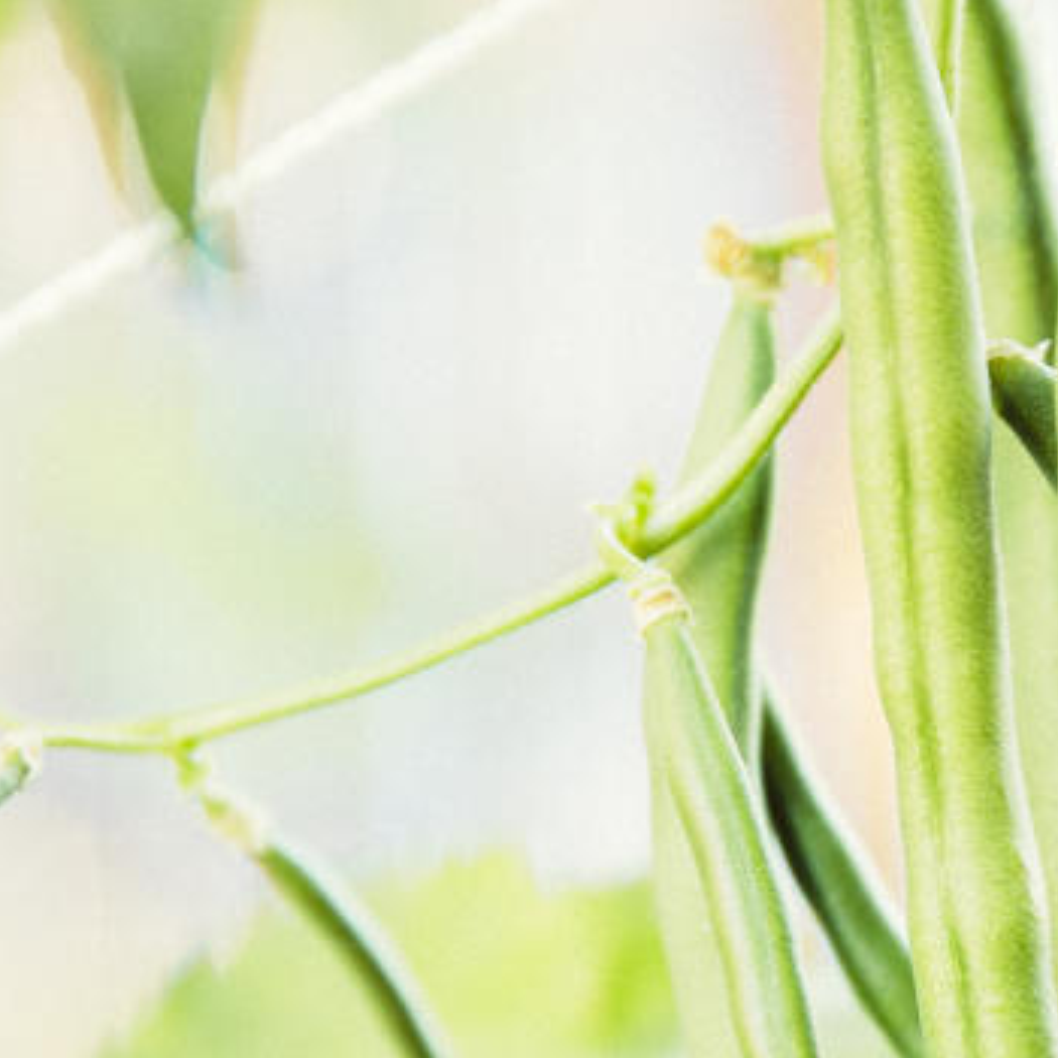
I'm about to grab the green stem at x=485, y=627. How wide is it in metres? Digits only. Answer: 0.002
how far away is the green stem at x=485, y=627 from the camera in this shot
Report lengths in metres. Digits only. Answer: 0.259
